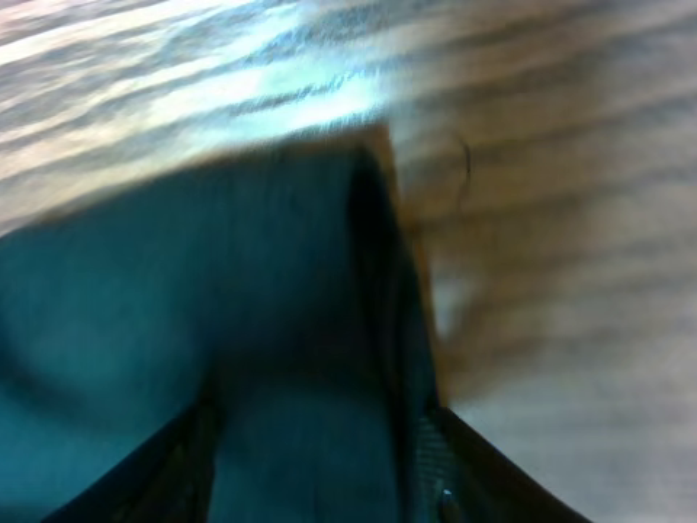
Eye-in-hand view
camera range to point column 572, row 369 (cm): 9.6
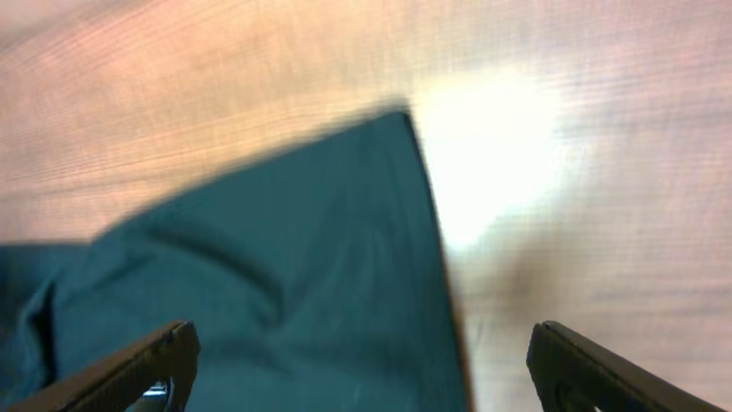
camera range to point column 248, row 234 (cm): 27.2
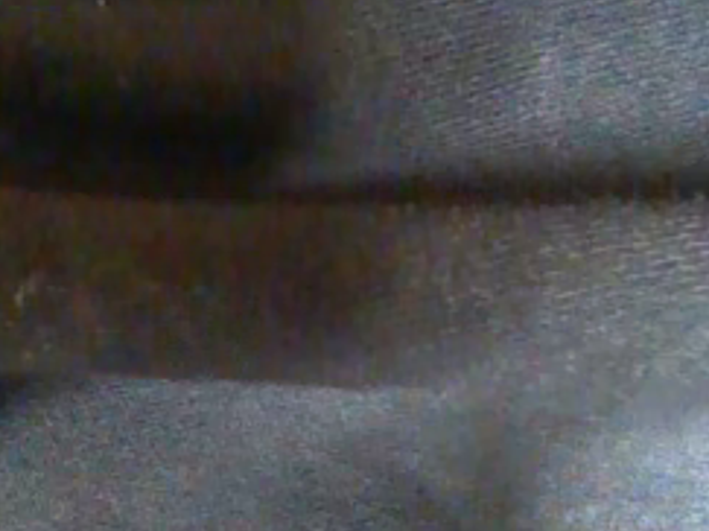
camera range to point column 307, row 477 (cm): 9.2
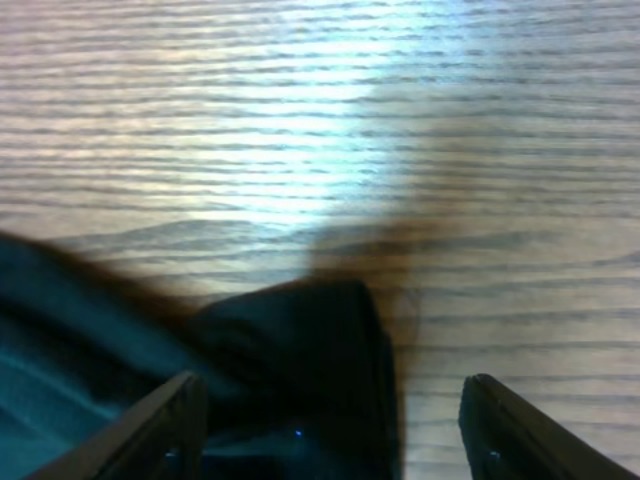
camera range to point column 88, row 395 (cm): 16.1
